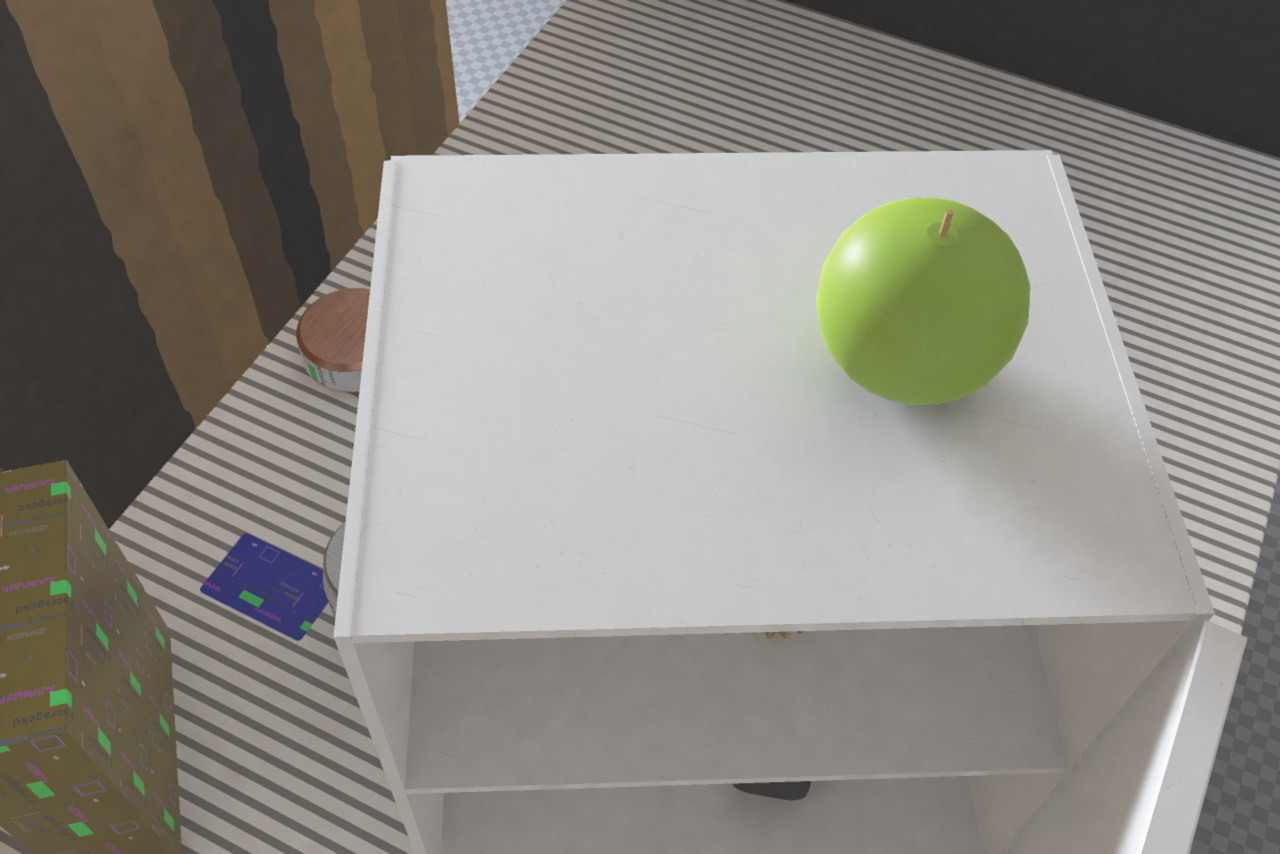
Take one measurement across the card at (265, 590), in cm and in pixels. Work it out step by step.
Real size ≈ 5.3 cm
Endpoints: (252, 618), (285, 552)
Size in pixels = √((285 - 252)² + (618 - 552)²) = 74 px
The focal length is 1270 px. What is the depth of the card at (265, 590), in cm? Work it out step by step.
Depth = focal length · real size / size in pixels = 1270 · 5.3 / 74 = 91.0 cm
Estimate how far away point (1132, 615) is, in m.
0.42
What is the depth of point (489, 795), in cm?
66.8
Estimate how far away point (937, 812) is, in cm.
66.9
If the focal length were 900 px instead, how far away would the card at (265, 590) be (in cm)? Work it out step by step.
Depth = focal length · real size / size in pixels = 900 · 5.3 / 74 = 64.5 cm
